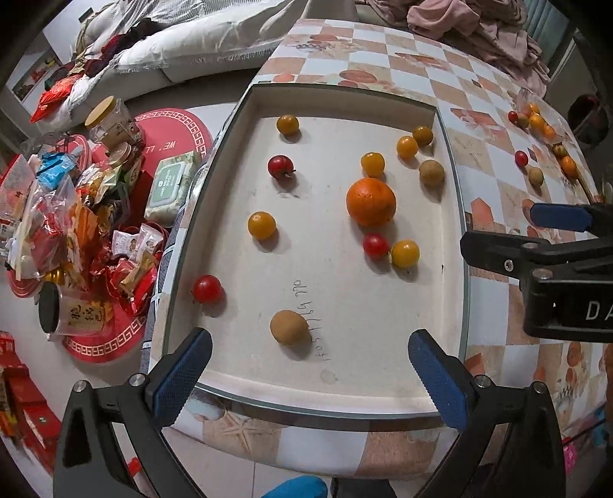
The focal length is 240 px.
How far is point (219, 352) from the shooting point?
0.541ft

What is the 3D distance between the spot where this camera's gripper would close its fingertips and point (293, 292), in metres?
0.046

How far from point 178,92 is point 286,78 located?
138.1 centimetres

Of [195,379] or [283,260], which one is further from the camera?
[283,260]

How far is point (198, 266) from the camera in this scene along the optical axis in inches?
7.00

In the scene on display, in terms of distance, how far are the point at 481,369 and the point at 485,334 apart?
0.032 metres

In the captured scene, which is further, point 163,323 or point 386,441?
point 163,323

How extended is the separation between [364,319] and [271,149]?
177 mm

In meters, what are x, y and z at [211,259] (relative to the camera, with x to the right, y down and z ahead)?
(-0.081, -0.002, 0.184)

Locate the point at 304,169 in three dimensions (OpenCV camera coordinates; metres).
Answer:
(-0.004, -0.084, 0.204)

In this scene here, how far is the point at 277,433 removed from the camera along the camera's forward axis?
5.71 inches

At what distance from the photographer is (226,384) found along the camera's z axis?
14.6 cm

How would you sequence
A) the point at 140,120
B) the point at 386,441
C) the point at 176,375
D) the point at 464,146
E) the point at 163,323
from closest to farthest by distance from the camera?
the point at 176,375 → the point at 386,441 → the point at 163,323 → the point at 464,146 → the point at 140,120

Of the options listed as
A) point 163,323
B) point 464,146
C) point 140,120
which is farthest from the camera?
point 140,120

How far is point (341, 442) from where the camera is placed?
5.57 inches

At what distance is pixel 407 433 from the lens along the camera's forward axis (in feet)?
0.461

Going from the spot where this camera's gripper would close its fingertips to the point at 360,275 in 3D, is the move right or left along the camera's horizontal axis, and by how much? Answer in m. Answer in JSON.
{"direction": "right", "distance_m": 0.039}

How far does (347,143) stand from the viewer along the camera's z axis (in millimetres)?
212

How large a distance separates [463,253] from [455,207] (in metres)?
0.083

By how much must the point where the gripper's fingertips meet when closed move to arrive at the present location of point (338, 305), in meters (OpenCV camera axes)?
(0.022, -0.003, 0.040)

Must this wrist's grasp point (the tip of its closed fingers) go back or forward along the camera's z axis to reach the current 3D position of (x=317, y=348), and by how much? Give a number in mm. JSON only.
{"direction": "forward", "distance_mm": 32}

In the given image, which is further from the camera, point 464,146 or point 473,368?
point 464,146

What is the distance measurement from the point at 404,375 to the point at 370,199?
0.135 metres

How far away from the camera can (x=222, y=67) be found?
816mm

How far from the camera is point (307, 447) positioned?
5.56 inches

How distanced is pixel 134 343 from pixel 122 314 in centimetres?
6.8

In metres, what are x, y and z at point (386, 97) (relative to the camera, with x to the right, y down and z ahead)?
(0.083, -0.176, 0.198)
